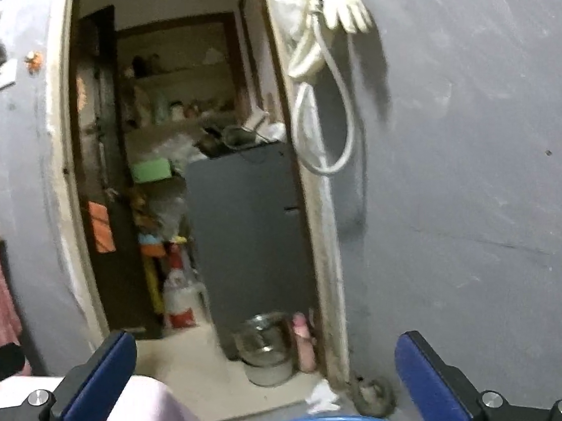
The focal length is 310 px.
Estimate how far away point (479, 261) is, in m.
0.451
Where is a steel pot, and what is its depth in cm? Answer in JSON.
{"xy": [265, 355], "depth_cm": 102.7}
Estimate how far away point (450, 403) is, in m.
0.065
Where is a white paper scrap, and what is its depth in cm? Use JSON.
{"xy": [323, 403], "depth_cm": 90.1}
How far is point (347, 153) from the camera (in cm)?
75.9
